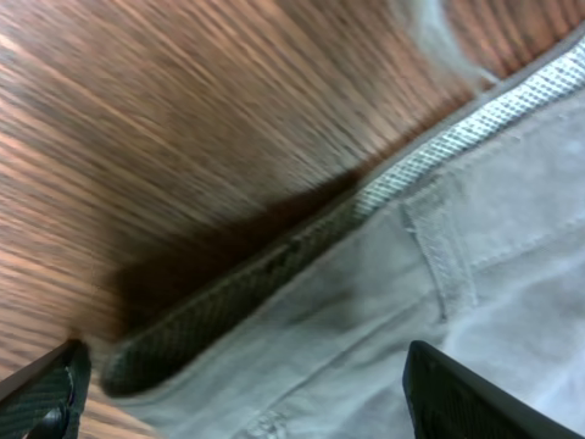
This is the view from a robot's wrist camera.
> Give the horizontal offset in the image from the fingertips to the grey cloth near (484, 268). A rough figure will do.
Approximately 8 centimeters right.
